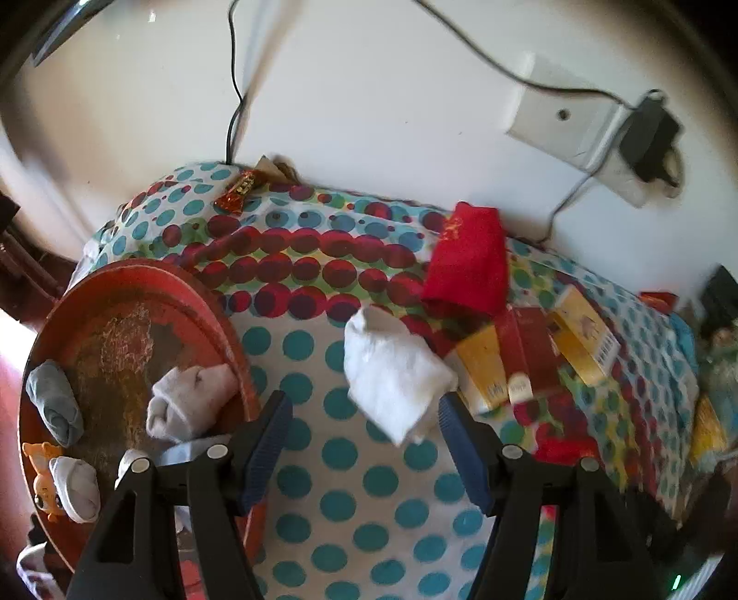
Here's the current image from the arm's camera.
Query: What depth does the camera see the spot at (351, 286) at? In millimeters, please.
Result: That's 238 millimeters.
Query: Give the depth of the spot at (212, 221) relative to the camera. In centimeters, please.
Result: Its depth is about 25.2 centimeters.
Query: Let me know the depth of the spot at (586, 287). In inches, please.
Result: About 10.2 inches from the camera.
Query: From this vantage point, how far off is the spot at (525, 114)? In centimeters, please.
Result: The depth is 15.7 centimeters.
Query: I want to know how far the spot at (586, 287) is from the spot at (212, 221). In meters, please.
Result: Approximately 0.428 meters.
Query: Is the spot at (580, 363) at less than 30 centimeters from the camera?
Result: Yes
